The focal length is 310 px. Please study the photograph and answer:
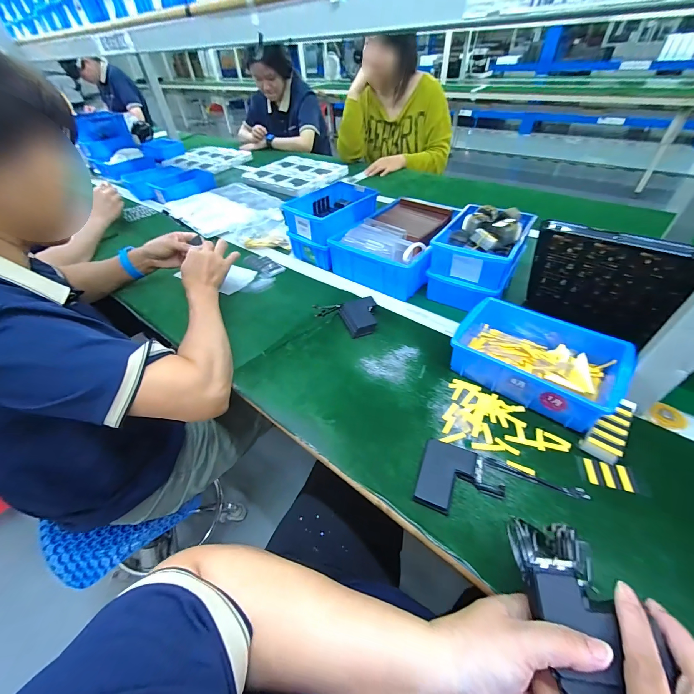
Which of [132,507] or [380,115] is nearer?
[132,507]

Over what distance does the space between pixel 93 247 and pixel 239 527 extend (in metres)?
0.95

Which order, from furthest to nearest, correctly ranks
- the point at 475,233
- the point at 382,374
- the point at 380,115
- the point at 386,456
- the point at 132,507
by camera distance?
the point at 380,115, the point at 132,507, the point at 475,233, the point at 382,374, the point at 386,456

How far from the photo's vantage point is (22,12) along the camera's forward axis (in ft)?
4.04

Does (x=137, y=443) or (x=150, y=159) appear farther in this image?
(x=150, y=159)

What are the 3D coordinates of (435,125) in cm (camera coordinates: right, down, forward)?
(35.8, -90.1, 124.4)

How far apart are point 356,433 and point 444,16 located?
490 mm

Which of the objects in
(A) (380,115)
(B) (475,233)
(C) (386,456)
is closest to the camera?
(C) (386,456)

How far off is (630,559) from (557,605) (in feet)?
0.51

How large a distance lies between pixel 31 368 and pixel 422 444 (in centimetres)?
45.2

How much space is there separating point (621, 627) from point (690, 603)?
0.473 ft

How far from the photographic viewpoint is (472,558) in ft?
1.00

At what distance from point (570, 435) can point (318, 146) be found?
2.05 m

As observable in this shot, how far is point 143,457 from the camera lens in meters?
0.56

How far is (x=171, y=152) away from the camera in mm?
1546

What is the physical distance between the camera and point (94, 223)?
2.706ft

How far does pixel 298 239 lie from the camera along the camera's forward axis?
28.45 inches

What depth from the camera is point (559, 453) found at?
0.38 meters

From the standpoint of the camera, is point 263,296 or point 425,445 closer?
point 425,445

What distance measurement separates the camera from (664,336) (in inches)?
13.60

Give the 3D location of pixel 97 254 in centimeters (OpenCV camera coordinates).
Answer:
(-70.1, -26.0, 86.0)

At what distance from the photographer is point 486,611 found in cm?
22.1

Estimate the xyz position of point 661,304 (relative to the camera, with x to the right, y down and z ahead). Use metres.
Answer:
(0.439, -0.060, 0.427)
